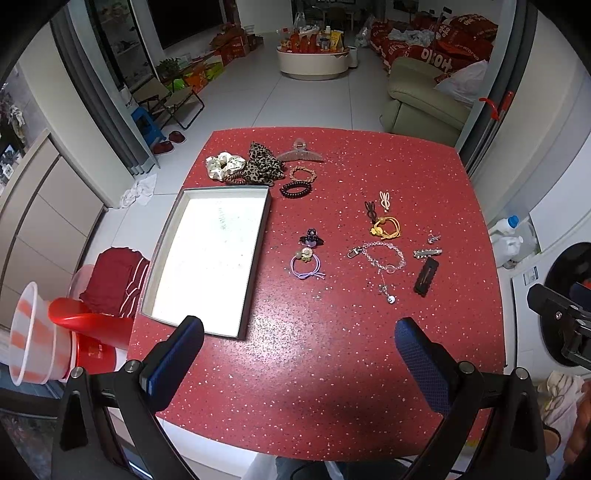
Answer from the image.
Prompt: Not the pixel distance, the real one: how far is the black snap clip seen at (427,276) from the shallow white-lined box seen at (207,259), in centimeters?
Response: 41.2 centimetres

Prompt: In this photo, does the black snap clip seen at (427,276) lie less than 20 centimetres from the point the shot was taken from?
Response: No

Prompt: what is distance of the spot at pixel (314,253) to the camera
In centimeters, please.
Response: 40.8 centimetres

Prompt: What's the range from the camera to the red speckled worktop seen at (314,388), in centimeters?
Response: 30.6 centimetres

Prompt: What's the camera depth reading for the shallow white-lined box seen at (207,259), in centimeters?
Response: 41.2 centimetres

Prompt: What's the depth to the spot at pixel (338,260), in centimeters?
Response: 39.9 centimetres

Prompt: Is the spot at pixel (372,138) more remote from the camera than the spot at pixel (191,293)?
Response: Yes

